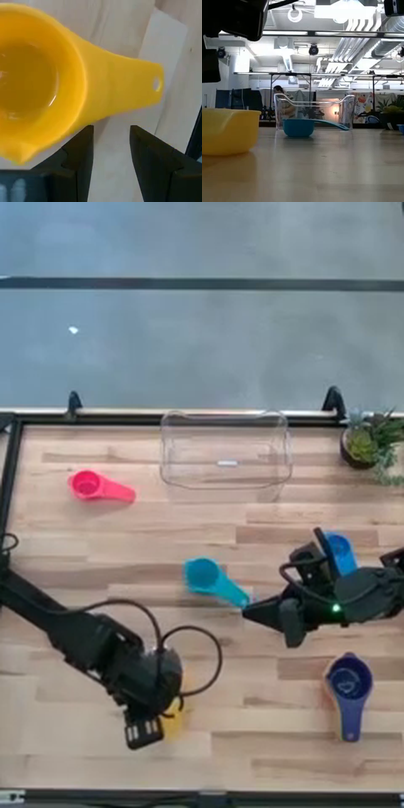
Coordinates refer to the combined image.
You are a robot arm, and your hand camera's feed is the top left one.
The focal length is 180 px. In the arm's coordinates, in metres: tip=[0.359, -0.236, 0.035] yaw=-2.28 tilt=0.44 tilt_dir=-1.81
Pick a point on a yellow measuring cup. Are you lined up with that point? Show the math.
Yellow measuring cup: at (24, 79)
Spot straight below the gripper: (90, 118)
Error right in the image: about -0.048 m
Error up in the image: about 0.033 m
Image right, in the arm's axes = (cos(yaw), sin(yaw)) = (cos(-2.28), sin(-2.28)) = (-0.651, -0.759)
Image up, in the arm's axes = (-sin(yaw), cos(yaw)) = (0.759, -0.651)
Move = error right * image right + error up * image up = -0.048 * (-0.651, -0.759) + 0.033 * (0.759, -0.651) = (0.056, 0.015) m
Target = tip + move = (0.359, -0.236) + (0.056, 0.015) = (0.415, -0.221) m
Distance to move = sqrt(0.056^2 + 0.015^2) = 0.058 m
Lined up (within 0.02 m)? 0.058 >= 0.02, so no
